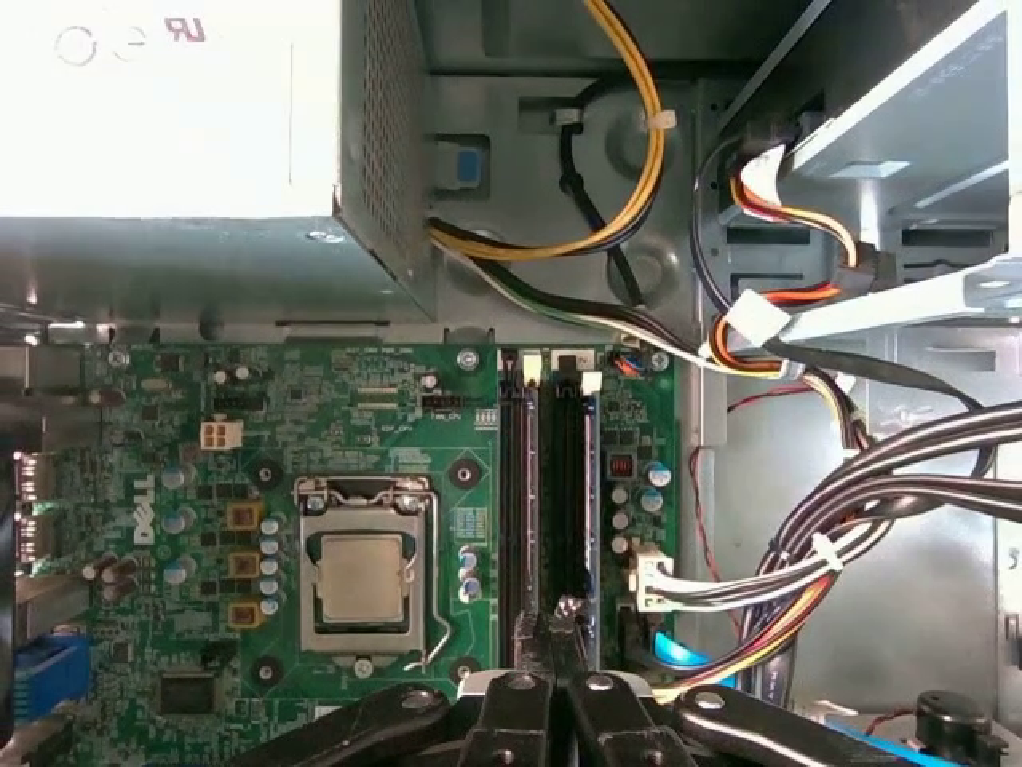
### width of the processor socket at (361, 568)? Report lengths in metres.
0.047 metres

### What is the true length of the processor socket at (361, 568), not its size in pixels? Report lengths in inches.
2.6 inches

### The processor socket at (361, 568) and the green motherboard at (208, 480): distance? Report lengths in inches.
2.7 inches

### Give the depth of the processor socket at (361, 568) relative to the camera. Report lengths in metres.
0.233 metres

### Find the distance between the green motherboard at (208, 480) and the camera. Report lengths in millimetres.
239 millimetres

